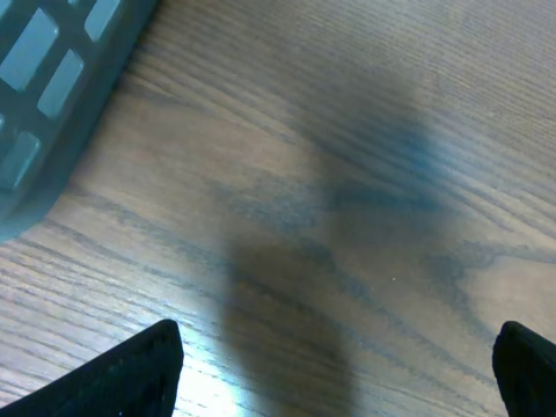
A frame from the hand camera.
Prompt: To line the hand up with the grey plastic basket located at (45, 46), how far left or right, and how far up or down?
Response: 10.1 centimeters left / 6.6 centimeters up

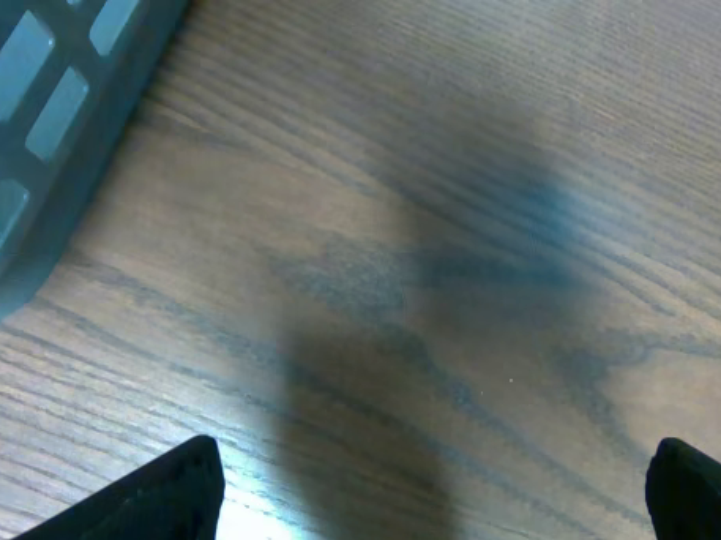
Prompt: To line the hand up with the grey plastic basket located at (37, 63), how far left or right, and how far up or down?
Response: 10.1 centimeters left / 6.6 centimeters up

